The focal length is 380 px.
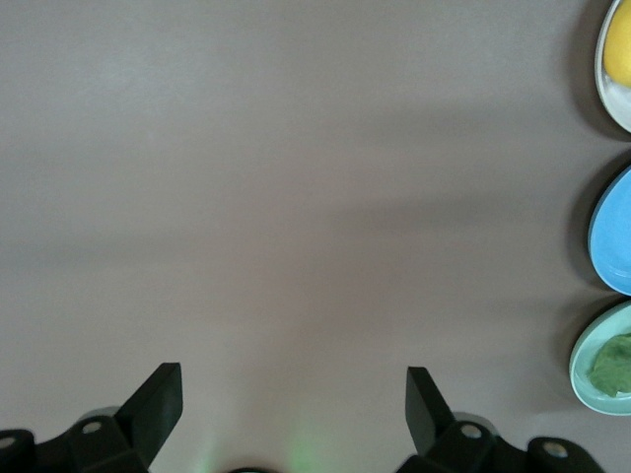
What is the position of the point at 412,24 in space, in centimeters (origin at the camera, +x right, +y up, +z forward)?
(9.2, 21.2, 37.1)

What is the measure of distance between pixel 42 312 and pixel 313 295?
1.117 ft

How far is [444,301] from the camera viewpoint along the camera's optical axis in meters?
0.489

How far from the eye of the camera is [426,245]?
1.509 feet

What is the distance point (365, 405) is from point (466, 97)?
0.426 metres

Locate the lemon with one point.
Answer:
[620, 44]

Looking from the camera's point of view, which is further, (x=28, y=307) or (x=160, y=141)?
(x=28, y=307)

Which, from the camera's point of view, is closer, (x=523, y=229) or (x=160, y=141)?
(x=160, y=141)

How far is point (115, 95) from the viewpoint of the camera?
1.264 feet

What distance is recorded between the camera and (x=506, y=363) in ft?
1.738

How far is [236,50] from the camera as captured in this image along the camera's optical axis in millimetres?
374

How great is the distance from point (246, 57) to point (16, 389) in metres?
0.535

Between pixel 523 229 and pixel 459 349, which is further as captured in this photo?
pixel 459 349

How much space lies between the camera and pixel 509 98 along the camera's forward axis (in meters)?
0.400

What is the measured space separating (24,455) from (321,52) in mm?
379

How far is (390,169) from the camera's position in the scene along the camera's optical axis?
1.391ft

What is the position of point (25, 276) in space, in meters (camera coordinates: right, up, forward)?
(-0.354, -0.043, 0.456)

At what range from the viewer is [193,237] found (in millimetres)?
446
